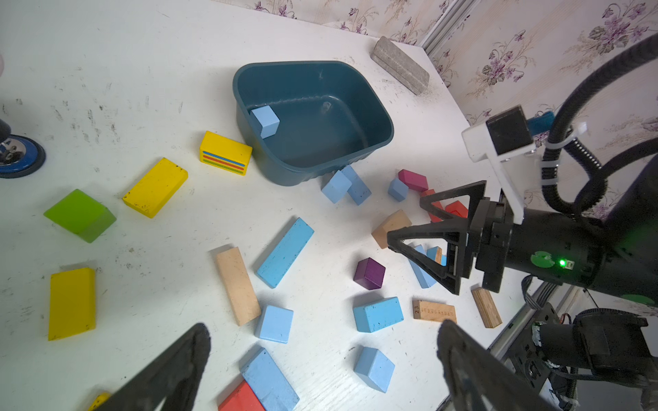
Moving a pointer leftward across the image, is the block @ (78, 213) reached after the blue brick @ (272, 270)?
(a) yes (b) no
a
If a caption for this image read 'the block @ (78, 213) is on the left, the blue brick @ (272, 270) is on the right', would the caption contain an error?
(a) yes (b) no
b
